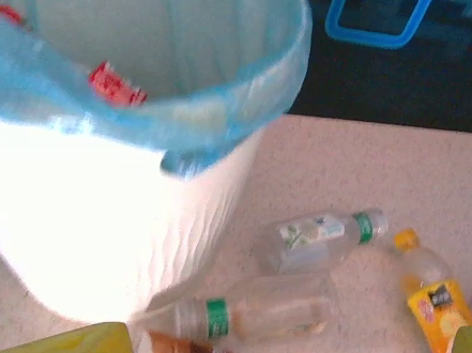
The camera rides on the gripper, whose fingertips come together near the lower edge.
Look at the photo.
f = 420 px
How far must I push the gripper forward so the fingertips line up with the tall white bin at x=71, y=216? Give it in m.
0.135
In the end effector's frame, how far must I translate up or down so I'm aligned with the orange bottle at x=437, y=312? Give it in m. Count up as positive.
-0.246
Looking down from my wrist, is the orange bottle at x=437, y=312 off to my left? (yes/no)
no
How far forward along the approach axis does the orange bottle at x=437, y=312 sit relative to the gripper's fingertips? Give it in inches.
10.9
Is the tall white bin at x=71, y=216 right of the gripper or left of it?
left
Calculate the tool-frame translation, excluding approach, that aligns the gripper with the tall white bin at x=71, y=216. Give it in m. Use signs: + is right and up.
-0.125, -0.046
